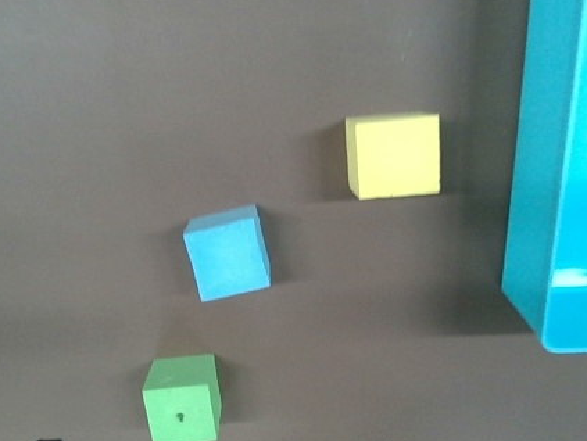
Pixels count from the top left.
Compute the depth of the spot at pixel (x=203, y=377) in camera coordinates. Around 47.4 centimeters.
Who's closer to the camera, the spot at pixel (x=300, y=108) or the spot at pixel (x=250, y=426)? It's the spot at pixel (x=300, y=108).
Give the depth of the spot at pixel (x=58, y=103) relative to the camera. Close to 45.9 centimeters.
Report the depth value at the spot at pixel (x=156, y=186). Roughly 48.0 centimeters.
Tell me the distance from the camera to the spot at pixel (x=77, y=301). Estimated at 50.1 centimeters.
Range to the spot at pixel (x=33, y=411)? Depth: 52.7 centimeters.
